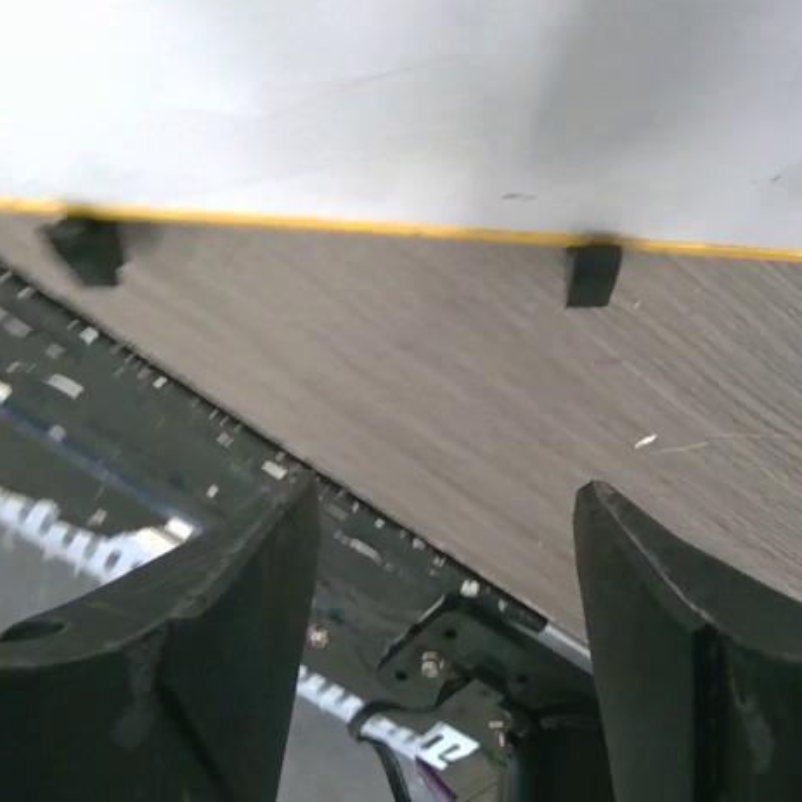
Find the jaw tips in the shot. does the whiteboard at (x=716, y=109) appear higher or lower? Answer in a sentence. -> The whiteboard at (x=716, y=109) is higher in the shot.
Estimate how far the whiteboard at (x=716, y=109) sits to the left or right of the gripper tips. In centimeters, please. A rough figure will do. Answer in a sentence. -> Measured sideways from the fingers, the position of the whiteboard at (x=716, y=109) is 5 cm right.
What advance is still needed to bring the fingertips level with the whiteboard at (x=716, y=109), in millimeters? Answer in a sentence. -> In the gripper's forward direction, the gap from the tips to the whiteboard at (x=716, y=109) measures 47 mm.
